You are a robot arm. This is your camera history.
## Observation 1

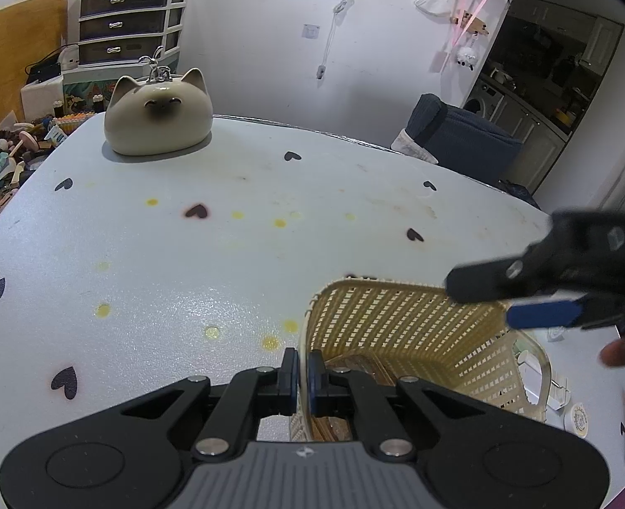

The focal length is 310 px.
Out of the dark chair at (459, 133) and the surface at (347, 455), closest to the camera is the surface at (347, 455).
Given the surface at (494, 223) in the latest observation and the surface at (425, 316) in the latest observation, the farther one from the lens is the surface at (494, 223) in the latest observation.
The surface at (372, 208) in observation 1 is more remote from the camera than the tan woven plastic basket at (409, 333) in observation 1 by twenty centimetres.
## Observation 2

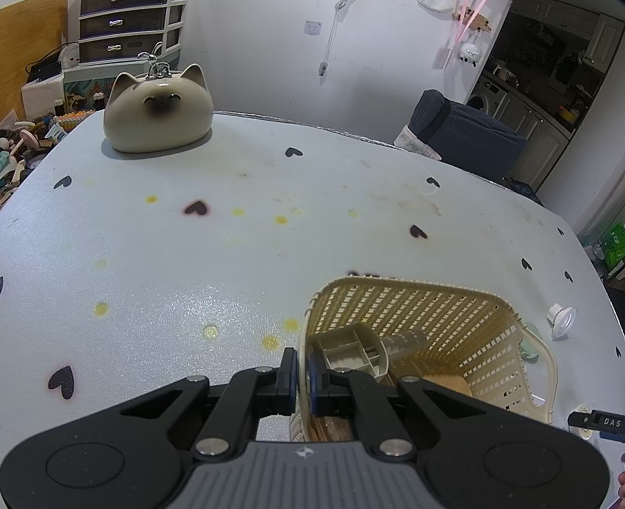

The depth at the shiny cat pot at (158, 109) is thirty-six centimetres.
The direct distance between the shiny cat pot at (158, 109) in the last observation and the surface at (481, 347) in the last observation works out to forty-eight centimetres.
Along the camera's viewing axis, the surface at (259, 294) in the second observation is twenty-nine centimetres out.
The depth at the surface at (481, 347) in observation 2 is twenty-five centimetres.
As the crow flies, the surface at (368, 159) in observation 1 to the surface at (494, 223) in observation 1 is twenty-seven centimetres.
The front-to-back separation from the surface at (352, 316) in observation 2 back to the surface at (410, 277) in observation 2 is fourteen centimetres.
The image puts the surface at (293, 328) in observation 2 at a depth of twenty-seven centimetres.
